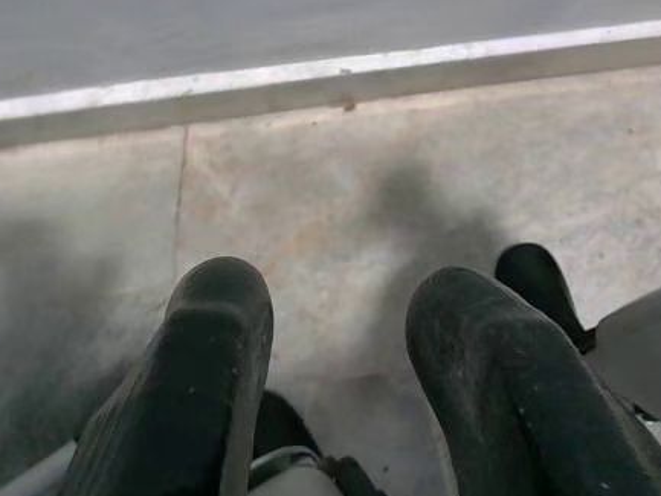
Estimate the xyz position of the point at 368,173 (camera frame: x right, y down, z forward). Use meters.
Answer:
(0.041, -0.080, 0.670)

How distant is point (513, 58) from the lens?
2.035 ft

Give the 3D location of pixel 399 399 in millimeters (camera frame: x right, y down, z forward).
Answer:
(71, 157, 647)

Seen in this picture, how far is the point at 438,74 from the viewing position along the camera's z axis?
0.629 meters

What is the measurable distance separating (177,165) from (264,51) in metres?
0.179

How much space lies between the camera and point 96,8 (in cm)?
43.6

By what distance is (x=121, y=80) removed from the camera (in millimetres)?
561

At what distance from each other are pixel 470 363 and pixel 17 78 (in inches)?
21.93

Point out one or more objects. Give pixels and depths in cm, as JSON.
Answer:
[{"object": "floor", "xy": [309, 162], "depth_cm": 66.8}]

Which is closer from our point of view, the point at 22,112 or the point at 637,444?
the point at 637,444

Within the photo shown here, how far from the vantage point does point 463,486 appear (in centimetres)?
8.5

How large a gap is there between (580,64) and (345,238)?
1.012 ft

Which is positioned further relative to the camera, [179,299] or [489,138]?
[489,138]

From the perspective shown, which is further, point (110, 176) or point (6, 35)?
point (110, 176)

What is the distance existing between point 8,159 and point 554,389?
0.705 meters

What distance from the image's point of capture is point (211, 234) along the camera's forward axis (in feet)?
2.153

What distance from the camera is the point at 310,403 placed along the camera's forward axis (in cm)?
64.2

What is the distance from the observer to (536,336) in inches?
2.90
